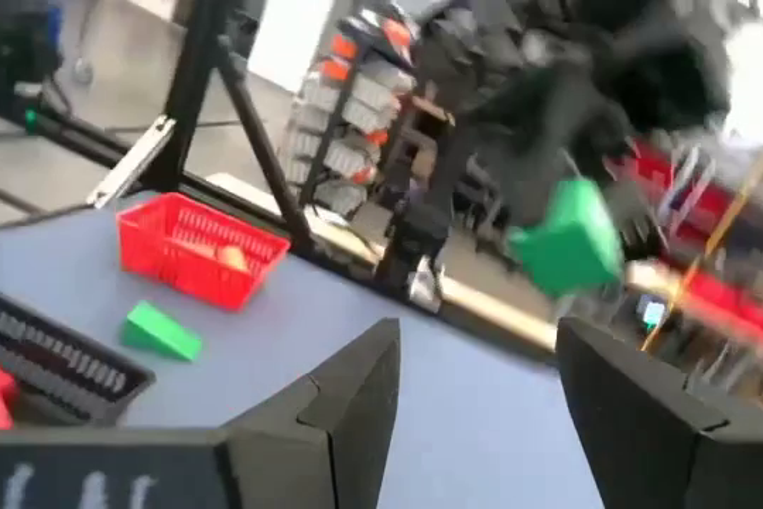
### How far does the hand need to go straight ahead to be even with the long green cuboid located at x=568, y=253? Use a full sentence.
Along the tool axis, the long green cuboid located at x=568, y=253 sits beyond the tool tip by 5.8 centimeters.

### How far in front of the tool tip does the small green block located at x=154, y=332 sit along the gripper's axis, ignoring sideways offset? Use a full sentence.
Along where the gripper points, the separation between its tips and the small green block located at x=154, y=332 is 24.0 centimeters.

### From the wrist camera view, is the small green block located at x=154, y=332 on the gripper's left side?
Yes.

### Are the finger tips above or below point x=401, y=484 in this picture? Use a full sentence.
The finger tips appear above point x=401, y=484 in the picture.

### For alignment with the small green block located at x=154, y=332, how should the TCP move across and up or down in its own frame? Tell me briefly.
You'd move 24.6 centimeters left and 13.9 centimeters down.

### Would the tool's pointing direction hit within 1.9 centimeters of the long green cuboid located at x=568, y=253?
No.

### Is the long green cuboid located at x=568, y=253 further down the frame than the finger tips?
No.

